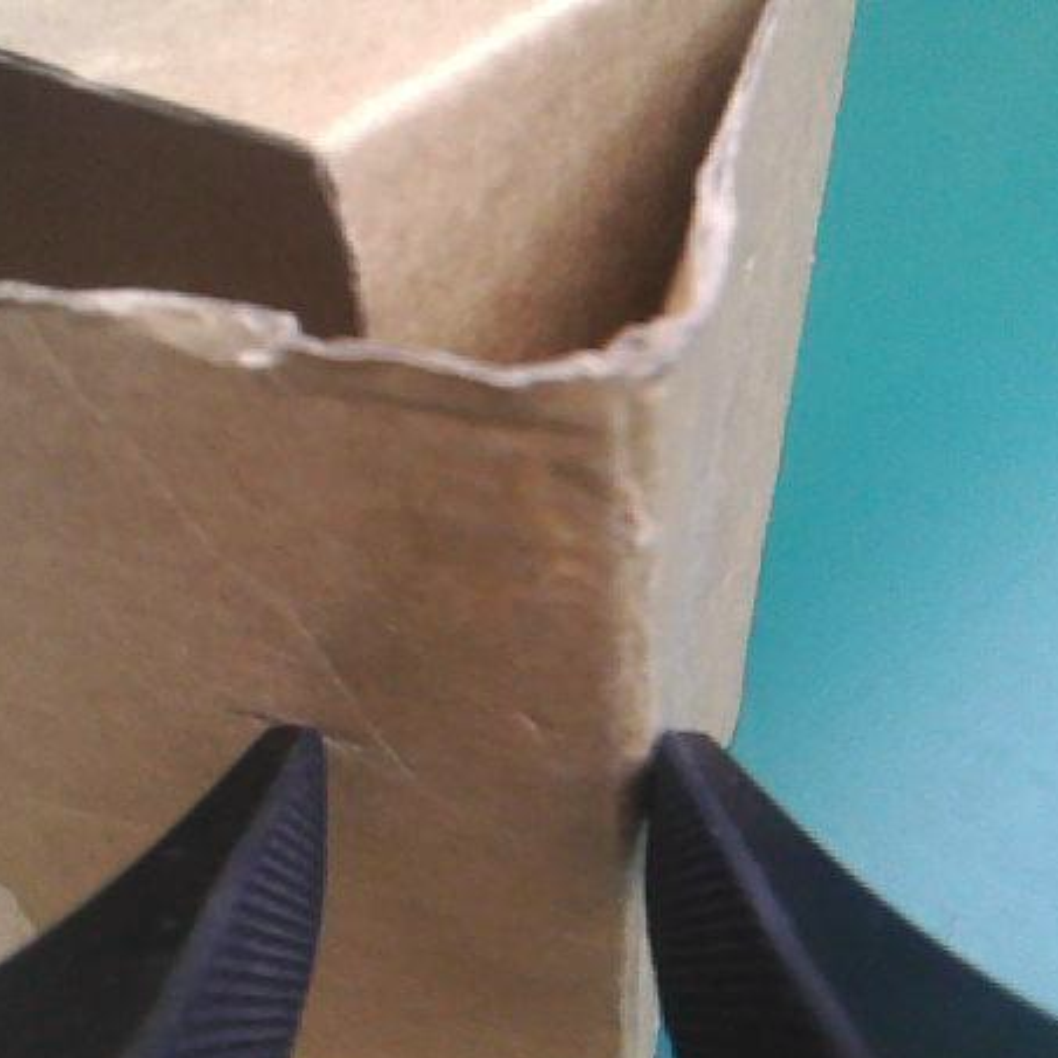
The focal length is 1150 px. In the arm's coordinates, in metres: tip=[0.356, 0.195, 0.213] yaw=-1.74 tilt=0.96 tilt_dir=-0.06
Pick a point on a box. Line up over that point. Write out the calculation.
Box: pixel (195, 539)
Where the gripper would land: (485, 811)
Gap right in the picture ≈ -0.024 m
Gap up in the picture ≈ 0.017 m
Picture right, in the arm's axes = (cos(yaw), sin(yaw)) = (cos(-1.74), sin(-1.74)) = (-0.168, -0.986)
Picture up, in the arm's axes = (-sin(yaw), cos(yaw)) = (0.986, -0.168)
Move = gap right * picture right + gap up * picture up = -0.024 * (-0.168, -0.986) + 0.017 * (0.986, -0.168) = (0.021, 0.021) m
New position = tip + move = (0.356, 0.195) + (0.021, 0.021) = (0.377, 0.216) m
Length of the move = sqrt(0.021^2 + 0.021^2) = 0.030 m
Lined up before the move (within 0.02 m)? 0.030 >= 0.02, so no
